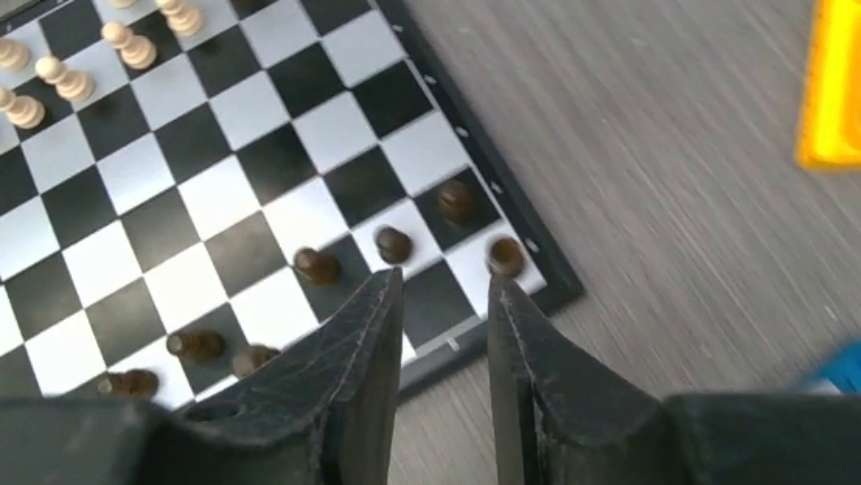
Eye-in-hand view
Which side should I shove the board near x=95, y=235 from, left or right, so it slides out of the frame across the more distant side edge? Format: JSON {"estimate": "left"}
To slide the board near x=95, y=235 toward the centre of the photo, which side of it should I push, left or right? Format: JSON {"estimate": "left"}
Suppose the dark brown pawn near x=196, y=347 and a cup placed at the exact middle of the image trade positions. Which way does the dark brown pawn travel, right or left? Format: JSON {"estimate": "right"}
